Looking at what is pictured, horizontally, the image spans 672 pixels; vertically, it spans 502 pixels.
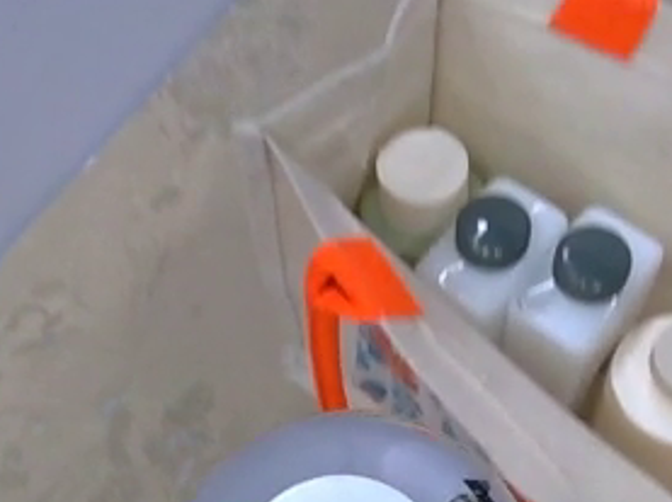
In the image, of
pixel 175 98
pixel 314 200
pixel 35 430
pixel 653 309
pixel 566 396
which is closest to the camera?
pixel 314 200

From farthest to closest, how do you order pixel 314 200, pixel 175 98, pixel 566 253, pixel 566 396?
pixel 175 98, pixel 566 396, pixel 566 253, pixel 314 200

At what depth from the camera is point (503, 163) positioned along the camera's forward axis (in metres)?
0.516

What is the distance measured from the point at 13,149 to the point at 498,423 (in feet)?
1.390

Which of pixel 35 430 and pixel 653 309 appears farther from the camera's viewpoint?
pixel 35 430

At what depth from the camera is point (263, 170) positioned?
0.399 metres

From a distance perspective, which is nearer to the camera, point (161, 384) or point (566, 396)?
point (566, 396)

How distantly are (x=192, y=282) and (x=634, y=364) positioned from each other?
1.048 ft

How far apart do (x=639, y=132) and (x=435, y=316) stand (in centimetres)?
14.2

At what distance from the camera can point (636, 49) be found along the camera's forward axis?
1.384 feet

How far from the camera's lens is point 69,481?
587 millimetres

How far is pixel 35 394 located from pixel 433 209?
0.304 m

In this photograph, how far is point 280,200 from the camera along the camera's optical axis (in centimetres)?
41.3

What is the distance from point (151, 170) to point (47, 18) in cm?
12.5

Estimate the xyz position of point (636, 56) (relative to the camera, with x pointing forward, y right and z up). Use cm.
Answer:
(42.4, 13.4, 8.6)

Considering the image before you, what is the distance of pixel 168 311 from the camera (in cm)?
64.2

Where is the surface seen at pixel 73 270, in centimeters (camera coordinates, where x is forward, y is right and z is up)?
(66.6, -17.9, -1.5)

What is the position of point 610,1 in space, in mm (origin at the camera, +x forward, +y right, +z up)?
(415, 119, 107)

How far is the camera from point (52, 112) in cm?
66.8

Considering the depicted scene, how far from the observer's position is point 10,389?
0.624 meters

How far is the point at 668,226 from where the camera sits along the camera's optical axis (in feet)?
1.582

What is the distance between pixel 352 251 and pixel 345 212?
0.085 ft
